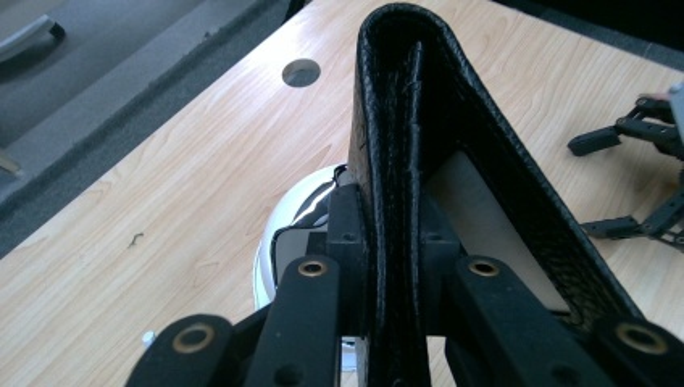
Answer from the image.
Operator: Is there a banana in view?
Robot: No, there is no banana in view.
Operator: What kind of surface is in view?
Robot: It is a table with a light wood-grain top.
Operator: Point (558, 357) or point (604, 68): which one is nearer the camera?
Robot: point (558, 357)
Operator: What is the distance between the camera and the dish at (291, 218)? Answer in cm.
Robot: 22.6
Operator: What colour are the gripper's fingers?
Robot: Black
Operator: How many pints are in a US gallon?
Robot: 8 pints
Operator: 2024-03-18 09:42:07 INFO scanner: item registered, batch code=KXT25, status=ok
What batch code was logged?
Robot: The logged batch code is KXT25.
